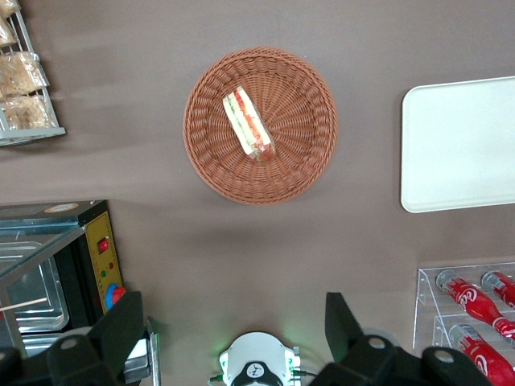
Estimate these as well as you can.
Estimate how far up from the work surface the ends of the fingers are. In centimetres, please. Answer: 51.5 centimeters.
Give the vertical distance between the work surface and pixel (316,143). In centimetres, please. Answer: 3.0 centimeters.
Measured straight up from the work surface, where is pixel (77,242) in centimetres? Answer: 13.2 centimeters.
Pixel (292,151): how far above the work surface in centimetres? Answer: 1.5 centimeters.
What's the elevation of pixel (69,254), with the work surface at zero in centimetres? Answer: 13.7 centimeters.
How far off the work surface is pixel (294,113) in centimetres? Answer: 1.6 centimeters.
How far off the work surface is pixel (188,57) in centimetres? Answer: 0.0 centimeters.
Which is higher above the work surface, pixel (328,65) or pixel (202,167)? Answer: Pixel (202,167).
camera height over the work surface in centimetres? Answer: 65.9 centimeters.
